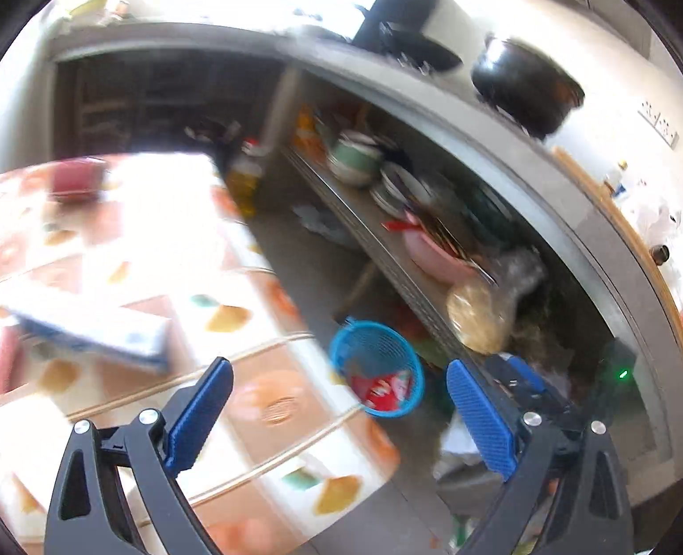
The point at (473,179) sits 0.831 meters from the camera.
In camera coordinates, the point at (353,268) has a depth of 1.167 meters.
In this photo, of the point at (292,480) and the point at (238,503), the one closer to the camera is the point at (238,503).
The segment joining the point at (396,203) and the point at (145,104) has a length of 1.245 meters.
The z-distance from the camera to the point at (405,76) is 0.435 meters.
